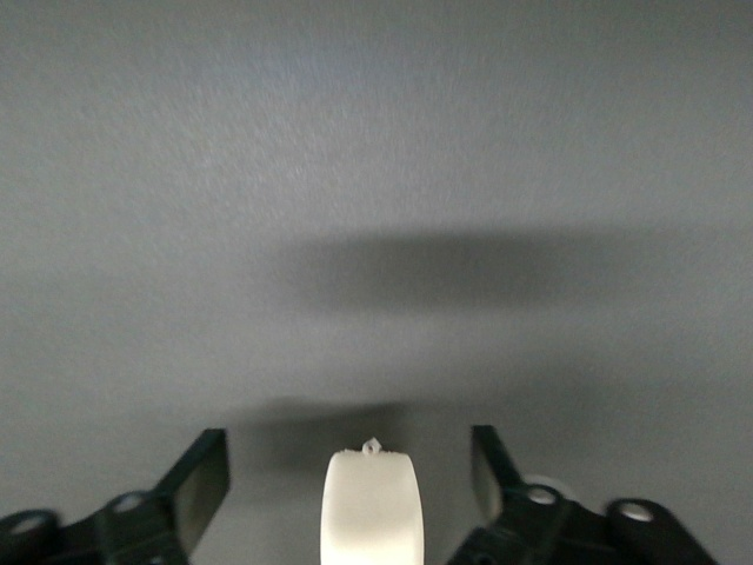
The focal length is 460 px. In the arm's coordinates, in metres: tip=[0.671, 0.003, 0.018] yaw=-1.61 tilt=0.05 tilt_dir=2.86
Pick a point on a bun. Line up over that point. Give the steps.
Bun: at (371, 509)
Going straight down, the gripper lands at: (351, 460)
Error right in the picture: about 0.007 m
Error up in the picture: about -0.002 m
Picture right, in the arm's axes = (cos(yaw), sin(yaw)) = (cos(-1.61), sin(-1.61)) = (-0.039, -0.999)
Picture up, in the arm's axes = (-sin(yaw), cos(yaw)) = (0.999, -0.039)
Move = error right * picture right + error up * picture up = 0.007 * (-0.039, -0.999) + (-0.002) * (0.999, -0.039) = (-0.002, -0.007) m
New position = tip + move = (0.671, 0.003) + (-0.002, -0.007) = (0.669, -0.004) m
Distance to move = sqrt((-0.002)^2 + (-0.007)^2) = 0.007 m
Lined up to begin with (within 0.02 m)? 0.007 < 0.02, so yes
